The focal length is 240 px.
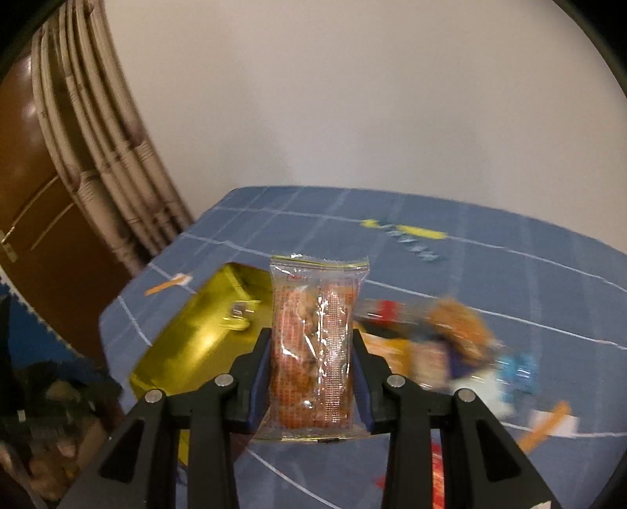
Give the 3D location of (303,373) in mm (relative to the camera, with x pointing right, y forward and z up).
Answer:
(-3, 100, -45)

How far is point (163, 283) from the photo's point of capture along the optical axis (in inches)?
17.54

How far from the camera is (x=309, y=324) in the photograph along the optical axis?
0.110 m

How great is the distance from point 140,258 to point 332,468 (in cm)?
115.2

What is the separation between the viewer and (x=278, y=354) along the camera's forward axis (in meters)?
0.106

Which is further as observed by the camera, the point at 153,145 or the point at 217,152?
the point at 153,145

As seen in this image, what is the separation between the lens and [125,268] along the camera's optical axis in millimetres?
882

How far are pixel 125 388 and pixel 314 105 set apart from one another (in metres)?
0.613

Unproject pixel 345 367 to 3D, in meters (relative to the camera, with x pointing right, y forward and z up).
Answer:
(0.016, 0.100, -0.042)

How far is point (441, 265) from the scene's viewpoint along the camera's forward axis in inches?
11.36

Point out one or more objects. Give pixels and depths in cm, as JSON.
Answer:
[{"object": "tray", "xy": [183, 352], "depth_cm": 29.5}]

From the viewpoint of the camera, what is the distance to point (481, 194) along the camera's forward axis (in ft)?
1.101

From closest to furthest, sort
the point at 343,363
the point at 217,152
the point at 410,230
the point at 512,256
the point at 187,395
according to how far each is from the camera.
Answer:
the point at 187,395 < the point at 343,363 < the point at 512,256 < the point at 410,230 < the point at 217,152

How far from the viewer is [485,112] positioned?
0.233m

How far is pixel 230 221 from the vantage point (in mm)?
552

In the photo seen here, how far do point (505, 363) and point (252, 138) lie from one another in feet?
2.153

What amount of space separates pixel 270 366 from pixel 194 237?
1.787ft

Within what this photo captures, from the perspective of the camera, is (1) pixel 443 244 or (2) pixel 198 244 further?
(2) pixel 198 244
